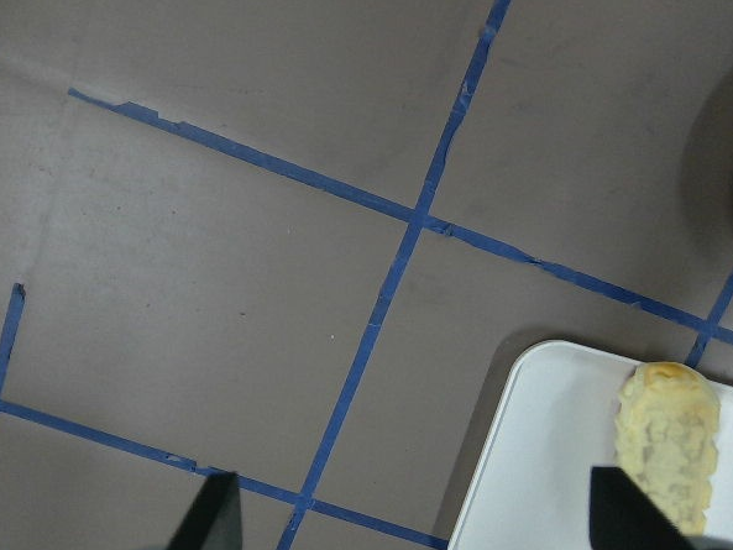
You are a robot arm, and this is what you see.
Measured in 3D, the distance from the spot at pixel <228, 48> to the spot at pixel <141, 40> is 56 millimetres.
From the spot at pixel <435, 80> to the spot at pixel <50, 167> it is 267 millimetres.
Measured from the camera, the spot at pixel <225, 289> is 412 millimetres away.
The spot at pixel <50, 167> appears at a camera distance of 389 millimetres.
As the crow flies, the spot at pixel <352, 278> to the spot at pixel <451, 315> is 78 millimetres.
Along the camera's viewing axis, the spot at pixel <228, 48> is 378 millimetres out.
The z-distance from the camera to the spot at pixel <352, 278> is 413 millimetres.
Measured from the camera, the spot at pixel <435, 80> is 387 millimetres away.
